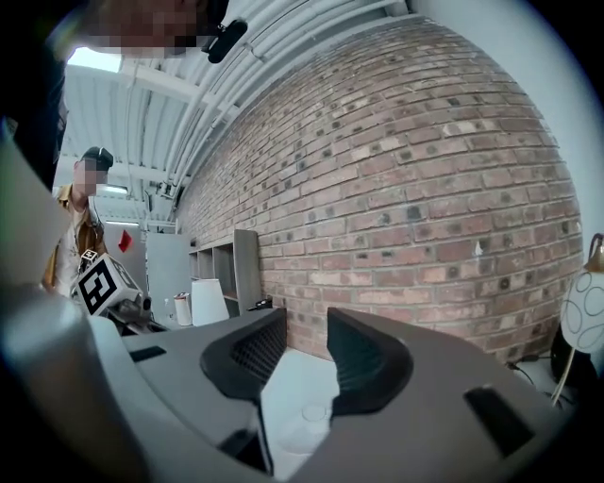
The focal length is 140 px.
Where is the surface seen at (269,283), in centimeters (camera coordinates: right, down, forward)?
(-17.6, 21.4, 67.3)

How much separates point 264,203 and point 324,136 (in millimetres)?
425

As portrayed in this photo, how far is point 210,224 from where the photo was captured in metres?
1.178

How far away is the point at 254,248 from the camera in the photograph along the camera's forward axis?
709 mm

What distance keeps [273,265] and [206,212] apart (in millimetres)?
1144

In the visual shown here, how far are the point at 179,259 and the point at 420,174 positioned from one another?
79.26 inches

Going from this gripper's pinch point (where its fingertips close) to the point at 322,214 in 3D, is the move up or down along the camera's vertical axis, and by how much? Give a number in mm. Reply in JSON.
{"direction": "up", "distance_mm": 146}

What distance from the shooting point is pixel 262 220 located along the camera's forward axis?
0.716 m

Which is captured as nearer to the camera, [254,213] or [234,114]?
[254,213]

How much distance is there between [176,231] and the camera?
86.53 inches

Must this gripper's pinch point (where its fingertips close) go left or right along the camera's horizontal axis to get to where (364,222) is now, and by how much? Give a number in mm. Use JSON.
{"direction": "right", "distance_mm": 193}

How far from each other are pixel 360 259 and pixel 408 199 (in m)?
0.232

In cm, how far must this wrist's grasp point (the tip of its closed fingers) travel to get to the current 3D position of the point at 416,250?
39.1

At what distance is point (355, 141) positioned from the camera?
0.441m

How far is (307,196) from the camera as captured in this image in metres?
0.558

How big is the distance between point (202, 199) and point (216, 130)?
80.7 centimetres

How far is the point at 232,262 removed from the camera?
2.756 ft

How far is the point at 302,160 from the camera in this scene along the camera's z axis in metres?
0.577

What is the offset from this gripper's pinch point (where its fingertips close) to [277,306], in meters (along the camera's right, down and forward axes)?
(-0.124, 0.262, 0.532)

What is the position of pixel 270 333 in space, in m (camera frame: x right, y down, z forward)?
(-0.024, 0.063, 0.085)

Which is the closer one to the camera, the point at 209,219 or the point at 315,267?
the point at 315,267

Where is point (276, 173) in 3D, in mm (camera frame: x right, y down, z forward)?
(-142, -335, 667)

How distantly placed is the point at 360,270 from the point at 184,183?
353.2 centimetres

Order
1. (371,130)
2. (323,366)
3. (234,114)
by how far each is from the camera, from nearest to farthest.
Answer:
(371,130) → (323,366) → (234,114)

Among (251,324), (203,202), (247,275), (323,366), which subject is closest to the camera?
(251,324)

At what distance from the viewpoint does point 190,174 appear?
87.98 inches

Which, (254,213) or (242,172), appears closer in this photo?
(254,213)
